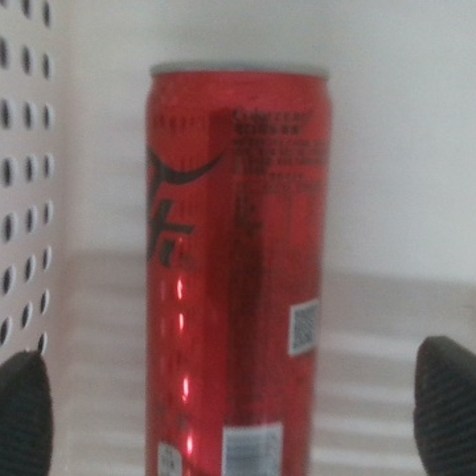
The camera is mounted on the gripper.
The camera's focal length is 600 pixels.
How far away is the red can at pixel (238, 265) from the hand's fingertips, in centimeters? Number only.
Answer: 5.5
